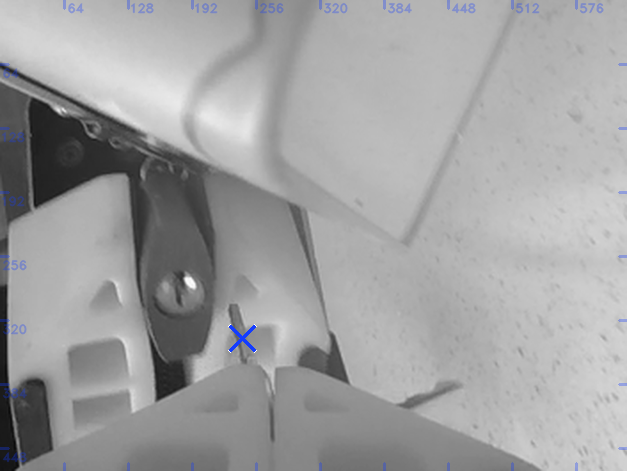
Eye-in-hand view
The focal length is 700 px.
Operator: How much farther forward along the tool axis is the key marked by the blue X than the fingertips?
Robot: 0.028 metres
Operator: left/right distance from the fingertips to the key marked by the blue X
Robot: left 0.005 metres
